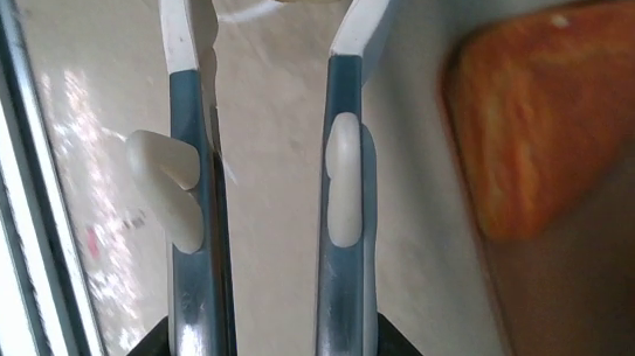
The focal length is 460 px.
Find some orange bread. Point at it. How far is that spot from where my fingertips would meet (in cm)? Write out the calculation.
Where the fingertips would meet: pixel (272, 336), depth ~ 9.6 cm
Orange bread: pixel (542, 86), depth ~ 21.9 cm
Forward = object depth - fingertip depth = 21.9 - 9.6 = 12.3 cm
Right of the fingertips ~ 13.2 cm
Down from the fingertips ~ -7.8 cm
Total distance = sqrt(forward**2 + right**2 + down**2) = sqrt(12.3**2 + 13.2**2 + (-7.8)**2) = 19.7 cm
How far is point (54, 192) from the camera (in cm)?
26.8
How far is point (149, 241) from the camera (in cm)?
26.8
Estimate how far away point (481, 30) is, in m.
0.264
